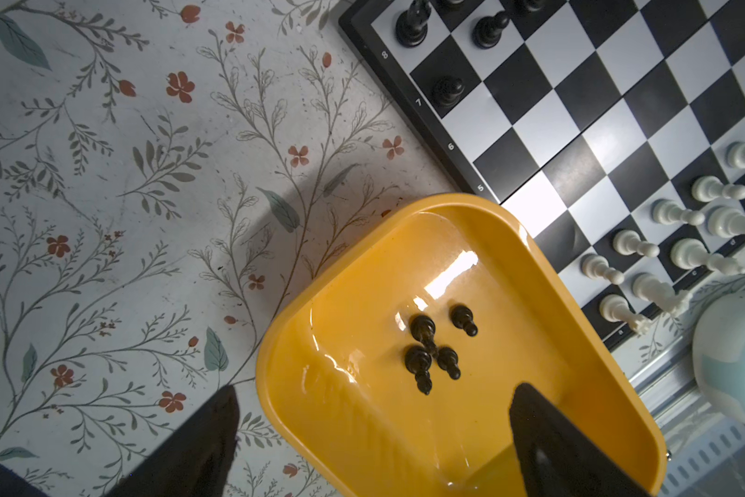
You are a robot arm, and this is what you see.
Numbering the items starting from the image's right edge, which gets number 1, the tall white plastic chessman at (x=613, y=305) or the black pawn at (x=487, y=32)?
A) the black pawn
B) the tall white plastic chessman
B)
If the black pawn is struck on the side facing toward the tall white plastic chessman, which way does it get knocked from the camera's view, right or left?
A) left
B) right
A)
